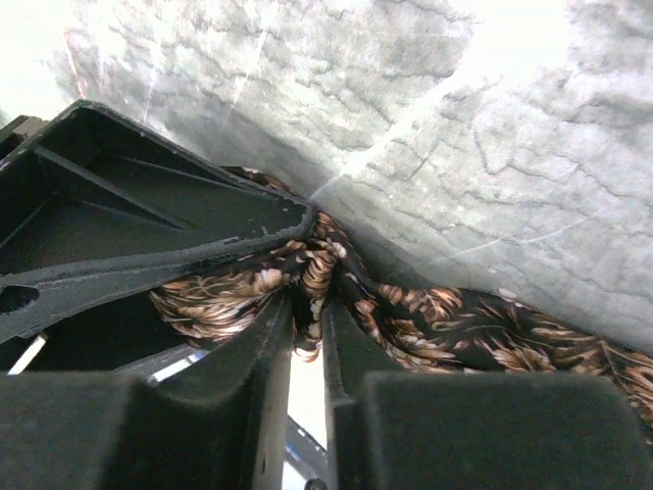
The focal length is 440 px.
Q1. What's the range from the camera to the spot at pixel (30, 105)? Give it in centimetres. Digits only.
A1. 30.3

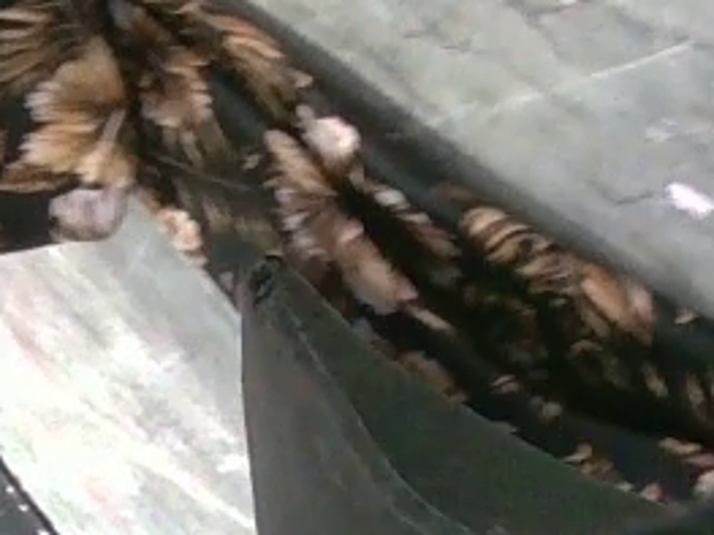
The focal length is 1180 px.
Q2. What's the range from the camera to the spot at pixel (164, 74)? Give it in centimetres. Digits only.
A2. 16.0

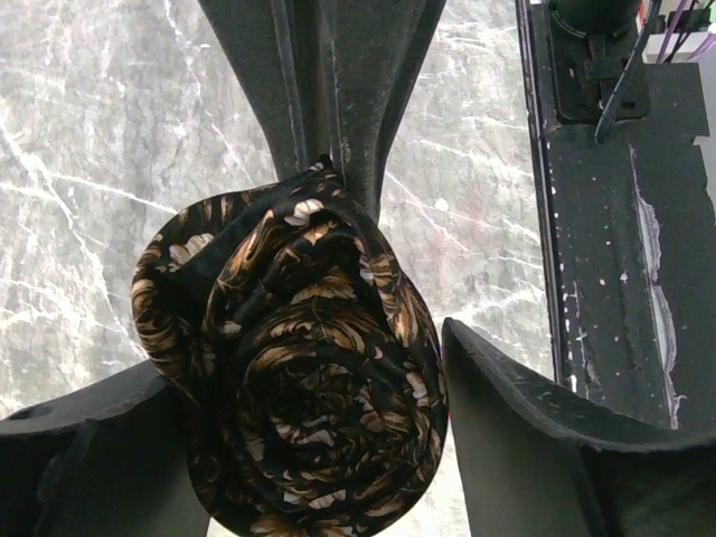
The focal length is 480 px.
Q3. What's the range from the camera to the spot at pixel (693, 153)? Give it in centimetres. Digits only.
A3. 36.3

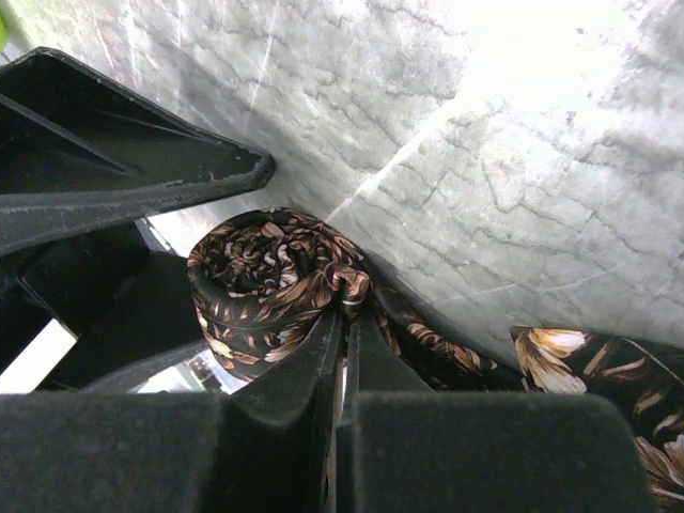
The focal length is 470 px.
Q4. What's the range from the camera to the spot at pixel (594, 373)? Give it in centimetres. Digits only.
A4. 7.8

